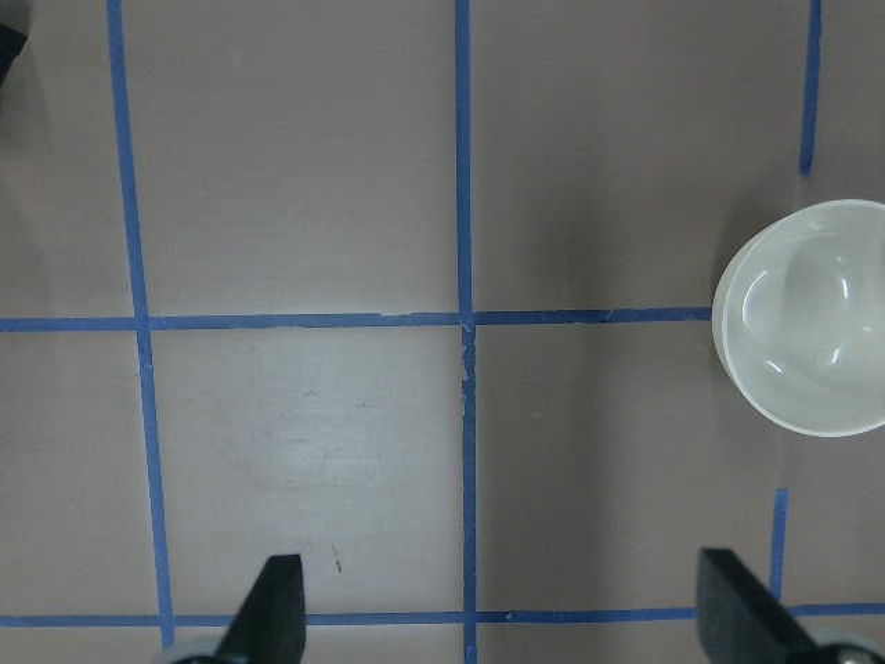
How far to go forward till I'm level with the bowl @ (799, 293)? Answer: 31.4 cm.
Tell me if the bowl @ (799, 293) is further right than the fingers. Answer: Yep.
